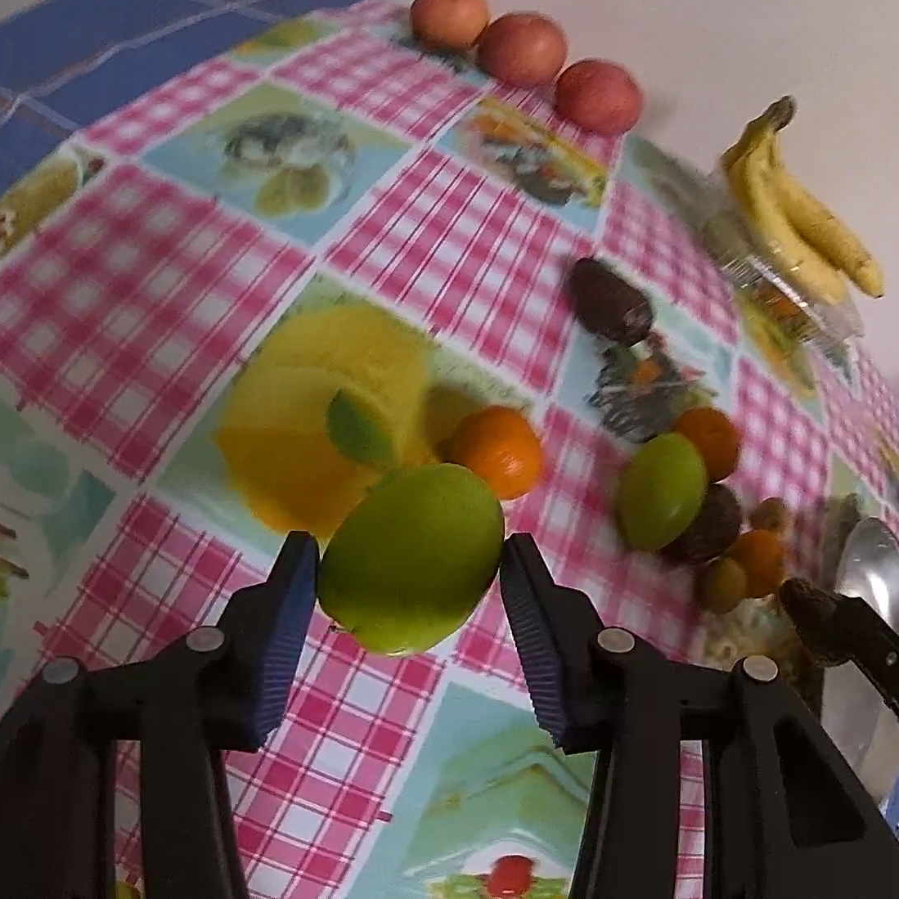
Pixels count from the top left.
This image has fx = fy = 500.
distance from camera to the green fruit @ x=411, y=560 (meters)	0.104
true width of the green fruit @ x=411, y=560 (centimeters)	4.7
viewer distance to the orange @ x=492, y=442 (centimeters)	17.2
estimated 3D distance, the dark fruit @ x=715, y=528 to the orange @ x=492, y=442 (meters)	0.122
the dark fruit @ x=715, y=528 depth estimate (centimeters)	19.4
